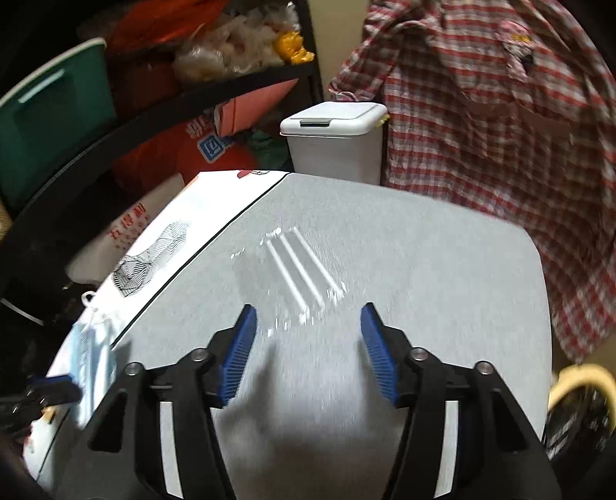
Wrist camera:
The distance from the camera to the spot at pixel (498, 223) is 8.0 in.
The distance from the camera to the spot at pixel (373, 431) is 4.2 in.
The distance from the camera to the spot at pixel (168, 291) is 8.0 in.
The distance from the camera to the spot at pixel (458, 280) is 6.6 in.
